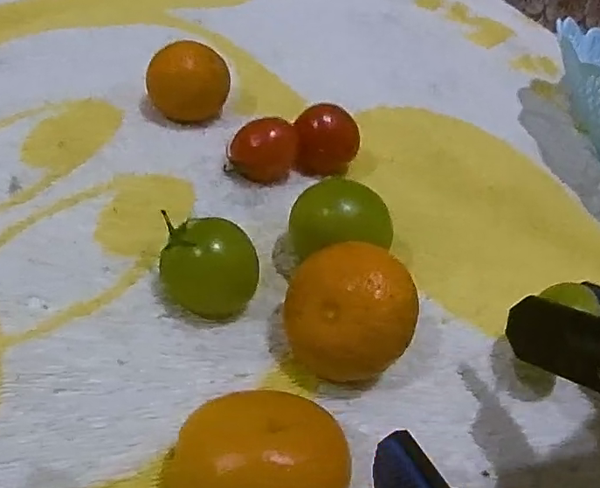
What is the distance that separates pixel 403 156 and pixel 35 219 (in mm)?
167

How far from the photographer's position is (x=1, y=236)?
0.551 feet

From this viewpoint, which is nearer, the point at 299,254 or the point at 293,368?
the point at 293,368

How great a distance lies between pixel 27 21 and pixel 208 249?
23.6 centimetres

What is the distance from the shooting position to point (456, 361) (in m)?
0.175

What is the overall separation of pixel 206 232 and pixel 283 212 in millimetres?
57

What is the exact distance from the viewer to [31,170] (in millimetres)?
195

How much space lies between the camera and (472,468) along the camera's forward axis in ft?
0.485

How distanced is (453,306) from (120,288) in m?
0.119

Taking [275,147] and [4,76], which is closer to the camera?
[275,147]

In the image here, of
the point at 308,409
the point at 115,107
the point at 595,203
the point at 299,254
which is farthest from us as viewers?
the point at 595,203

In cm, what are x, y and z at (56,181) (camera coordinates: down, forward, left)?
(-2.6, 19.5, 9.4)

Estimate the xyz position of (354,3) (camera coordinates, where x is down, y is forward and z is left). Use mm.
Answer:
(-185, 389, -50)

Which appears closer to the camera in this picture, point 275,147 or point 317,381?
point 317,381

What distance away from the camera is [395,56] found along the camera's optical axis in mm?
334

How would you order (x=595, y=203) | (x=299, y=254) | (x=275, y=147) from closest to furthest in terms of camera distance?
(x=299, y=254), (x=275, y=147), (x=595, y=203)

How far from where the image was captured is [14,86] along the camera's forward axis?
0.236m

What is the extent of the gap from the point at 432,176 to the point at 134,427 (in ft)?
0.579

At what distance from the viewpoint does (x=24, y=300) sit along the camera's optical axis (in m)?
0.152

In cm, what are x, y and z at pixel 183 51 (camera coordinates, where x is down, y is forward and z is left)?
(-8.7, 22.7, 4.9)

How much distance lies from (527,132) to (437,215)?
12.2 cm

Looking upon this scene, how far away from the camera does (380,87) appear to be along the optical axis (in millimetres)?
299

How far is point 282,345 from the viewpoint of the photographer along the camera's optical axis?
6.46 inches
